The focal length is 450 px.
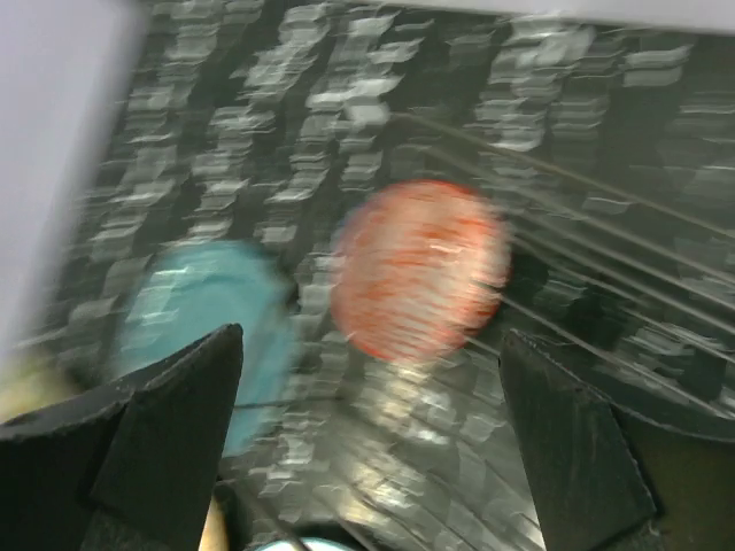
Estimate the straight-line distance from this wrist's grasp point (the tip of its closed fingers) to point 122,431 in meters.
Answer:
0.08

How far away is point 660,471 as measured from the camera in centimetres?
6.5

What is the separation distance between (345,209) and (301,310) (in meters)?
0.10

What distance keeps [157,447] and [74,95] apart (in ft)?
2.08

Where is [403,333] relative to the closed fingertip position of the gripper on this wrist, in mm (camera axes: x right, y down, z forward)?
(22, 14, 135)

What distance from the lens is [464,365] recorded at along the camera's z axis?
13.51 inches

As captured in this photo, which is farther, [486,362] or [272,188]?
[272,188]

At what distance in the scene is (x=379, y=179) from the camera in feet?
1.29

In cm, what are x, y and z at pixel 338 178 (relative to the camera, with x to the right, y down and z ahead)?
(-3.1, -9.3, 41.0)

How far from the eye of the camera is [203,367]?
0.12 metres

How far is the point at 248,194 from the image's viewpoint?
1.476 ft

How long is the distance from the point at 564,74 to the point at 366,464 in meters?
0.34

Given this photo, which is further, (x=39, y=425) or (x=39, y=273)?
(x=39, y=273)

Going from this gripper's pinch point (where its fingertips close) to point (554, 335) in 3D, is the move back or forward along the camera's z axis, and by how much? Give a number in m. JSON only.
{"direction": "forward", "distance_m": 0.171}

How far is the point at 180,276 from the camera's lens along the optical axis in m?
0.45

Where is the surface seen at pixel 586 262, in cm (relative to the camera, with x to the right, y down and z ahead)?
(15.2, -1.3, 31.7)

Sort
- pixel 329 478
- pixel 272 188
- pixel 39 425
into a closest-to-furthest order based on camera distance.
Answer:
pixel 39 425 < pixel 329 478 < pixel 272 188

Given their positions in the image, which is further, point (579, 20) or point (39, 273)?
point (39, 273)

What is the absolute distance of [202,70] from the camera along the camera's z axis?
0.50 m

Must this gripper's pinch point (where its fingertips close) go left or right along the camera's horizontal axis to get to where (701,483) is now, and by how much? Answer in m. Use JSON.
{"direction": "right", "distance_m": 0.044}

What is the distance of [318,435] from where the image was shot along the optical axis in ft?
1.27

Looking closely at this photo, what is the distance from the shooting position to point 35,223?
57.2 centimetres

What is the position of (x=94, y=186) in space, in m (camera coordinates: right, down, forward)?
(-0.344, -0.117, 0.552)

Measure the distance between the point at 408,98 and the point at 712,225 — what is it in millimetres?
248

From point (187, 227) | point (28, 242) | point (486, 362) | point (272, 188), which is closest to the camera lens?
point (486, 362)

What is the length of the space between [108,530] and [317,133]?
0.39 m

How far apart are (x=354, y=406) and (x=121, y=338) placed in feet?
0.97
